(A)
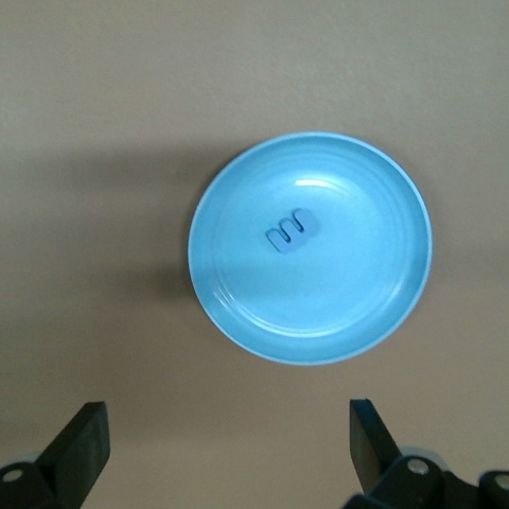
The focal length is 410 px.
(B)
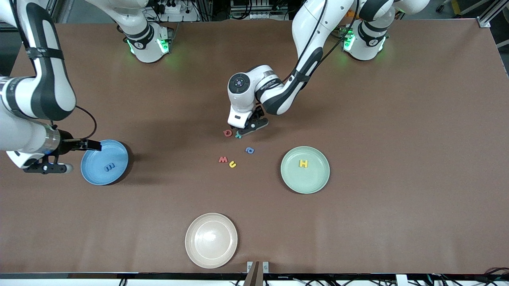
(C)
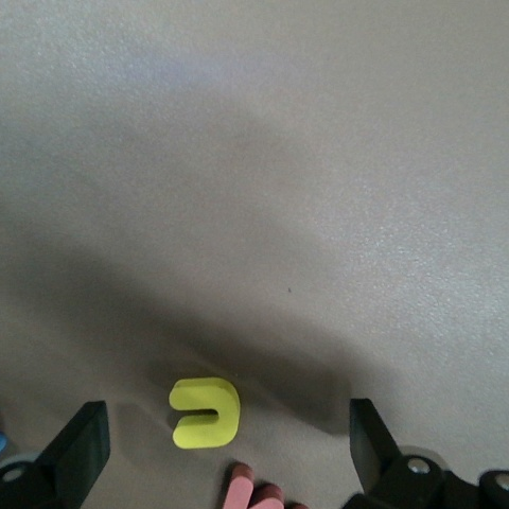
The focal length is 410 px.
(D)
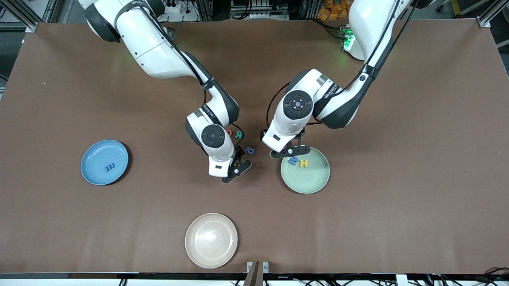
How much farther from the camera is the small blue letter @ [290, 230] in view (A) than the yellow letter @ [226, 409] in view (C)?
19.3 centimeters
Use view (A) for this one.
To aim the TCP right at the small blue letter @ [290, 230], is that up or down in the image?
Up
